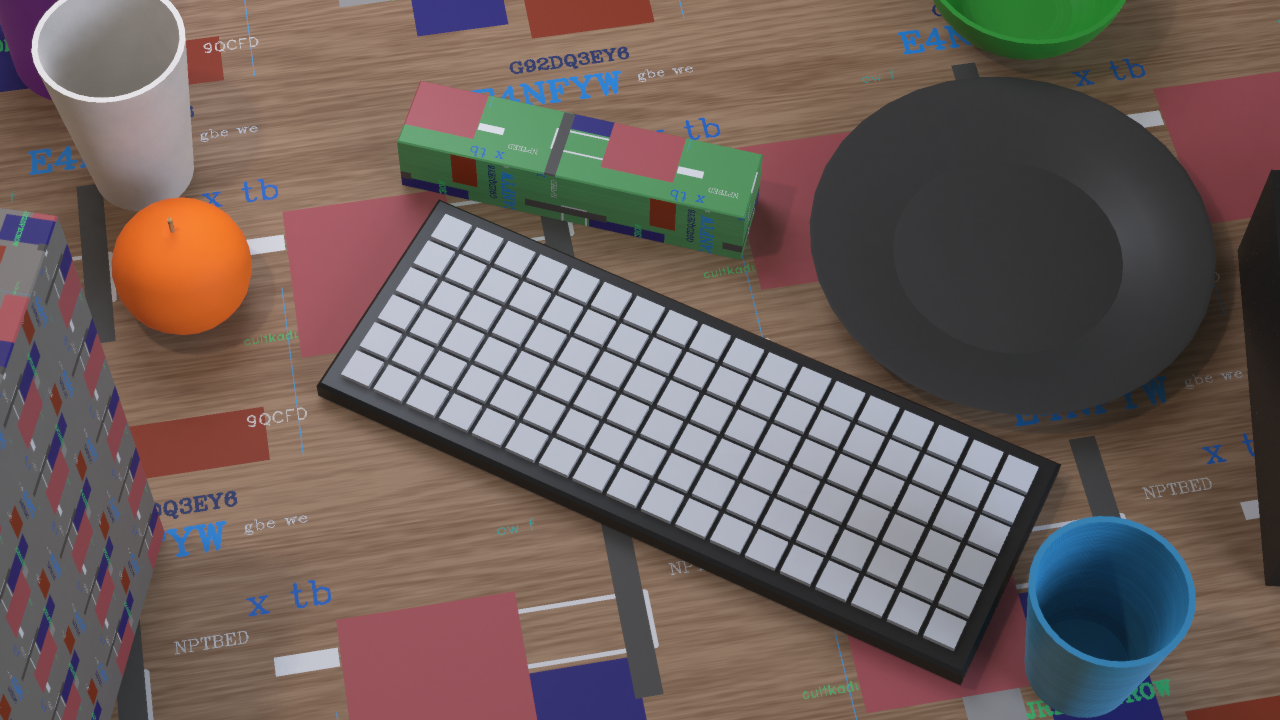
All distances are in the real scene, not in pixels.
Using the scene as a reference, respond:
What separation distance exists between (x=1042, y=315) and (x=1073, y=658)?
24.4cm

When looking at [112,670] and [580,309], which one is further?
[580,309]

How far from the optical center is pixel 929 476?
120.7cm

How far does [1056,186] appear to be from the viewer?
4.313ft

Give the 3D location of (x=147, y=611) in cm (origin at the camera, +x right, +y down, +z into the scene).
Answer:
(-24.1, 12.3, 118.0)

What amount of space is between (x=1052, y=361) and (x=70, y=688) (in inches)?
20.56

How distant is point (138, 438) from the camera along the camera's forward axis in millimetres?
1229

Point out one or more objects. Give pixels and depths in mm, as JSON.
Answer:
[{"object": "plate", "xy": [1012, 245], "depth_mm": 1294}]

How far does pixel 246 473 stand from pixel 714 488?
0.237 metres

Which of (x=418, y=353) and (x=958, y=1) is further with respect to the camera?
(x=958, y=1)

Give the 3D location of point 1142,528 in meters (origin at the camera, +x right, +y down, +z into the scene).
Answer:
(0.233, 0.078, 1.116)

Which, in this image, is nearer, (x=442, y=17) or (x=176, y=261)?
(x=176, y=261)

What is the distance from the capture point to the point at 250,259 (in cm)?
124.6

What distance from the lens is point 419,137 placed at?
4.195 ft

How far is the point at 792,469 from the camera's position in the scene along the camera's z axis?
120.7cm

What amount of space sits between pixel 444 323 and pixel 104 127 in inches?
7.82

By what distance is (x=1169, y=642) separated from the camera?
1102 mm

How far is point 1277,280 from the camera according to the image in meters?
1.209
